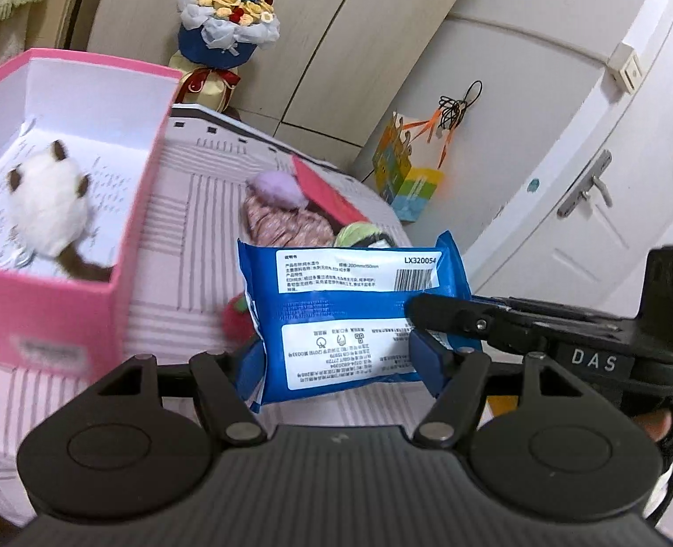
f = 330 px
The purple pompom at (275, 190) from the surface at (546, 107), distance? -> 66 cm
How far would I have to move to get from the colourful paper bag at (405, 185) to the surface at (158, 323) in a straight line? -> 70 cm
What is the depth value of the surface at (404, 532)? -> 4 cm
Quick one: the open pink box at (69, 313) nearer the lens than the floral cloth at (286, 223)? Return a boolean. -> true
